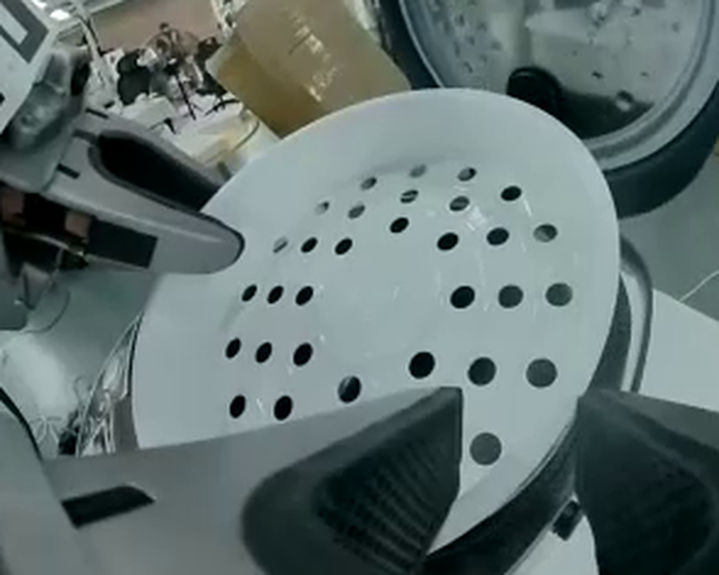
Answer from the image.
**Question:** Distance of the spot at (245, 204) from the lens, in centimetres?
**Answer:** 23.9cm

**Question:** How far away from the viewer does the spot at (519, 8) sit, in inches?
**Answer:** 6.2in

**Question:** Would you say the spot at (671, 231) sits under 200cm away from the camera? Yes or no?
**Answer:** Yes

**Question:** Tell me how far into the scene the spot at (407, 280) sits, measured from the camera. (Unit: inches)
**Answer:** 7.4in

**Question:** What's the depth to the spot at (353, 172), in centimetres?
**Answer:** 24.1cm

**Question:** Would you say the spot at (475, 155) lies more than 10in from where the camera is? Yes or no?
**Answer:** No

